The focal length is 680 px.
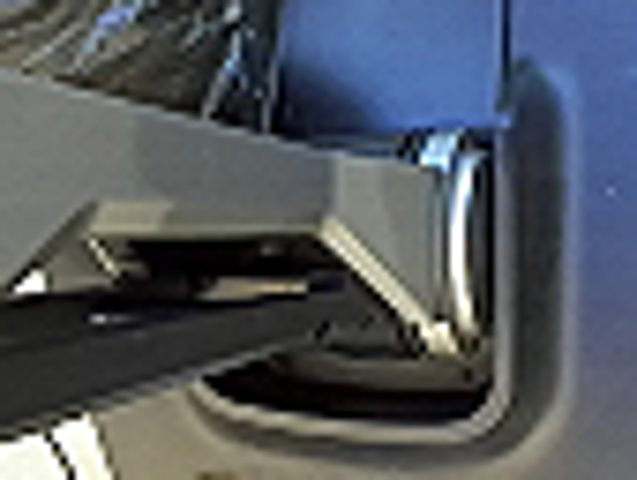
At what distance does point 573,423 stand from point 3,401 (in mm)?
291

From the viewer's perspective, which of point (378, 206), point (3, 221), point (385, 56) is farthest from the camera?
point (385, 56)

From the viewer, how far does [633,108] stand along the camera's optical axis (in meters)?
0.36

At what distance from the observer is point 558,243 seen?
0.36m

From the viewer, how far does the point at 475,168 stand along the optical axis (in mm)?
360

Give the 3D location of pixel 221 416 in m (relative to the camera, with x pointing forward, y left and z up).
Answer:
(0.473, 0.063, -0.118)

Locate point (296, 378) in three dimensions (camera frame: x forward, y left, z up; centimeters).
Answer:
(44.1, 1.3, -8.8)

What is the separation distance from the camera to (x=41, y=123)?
0.536ft

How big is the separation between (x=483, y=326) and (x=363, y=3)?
25.0cm

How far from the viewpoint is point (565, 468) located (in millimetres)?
362

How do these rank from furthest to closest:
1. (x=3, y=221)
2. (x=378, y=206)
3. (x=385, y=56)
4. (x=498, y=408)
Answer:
(x=385, y=56), (x=498, y=408), (x=378, y=206), (x=3, y=221)

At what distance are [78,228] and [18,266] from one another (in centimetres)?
1.8

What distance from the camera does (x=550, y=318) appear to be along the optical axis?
0.36m

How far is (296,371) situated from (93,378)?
0.26 metres

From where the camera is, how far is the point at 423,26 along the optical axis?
448mm

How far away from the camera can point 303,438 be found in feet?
1.44

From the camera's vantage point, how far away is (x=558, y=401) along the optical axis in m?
0.36

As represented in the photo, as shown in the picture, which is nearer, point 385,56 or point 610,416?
point 610,416

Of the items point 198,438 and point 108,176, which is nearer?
point 108,176

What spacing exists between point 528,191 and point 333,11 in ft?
0.69

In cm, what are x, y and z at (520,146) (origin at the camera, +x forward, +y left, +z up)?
(37.6, -11.6, 5.4)

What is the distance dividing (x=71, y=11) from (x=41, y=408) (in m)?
0.18
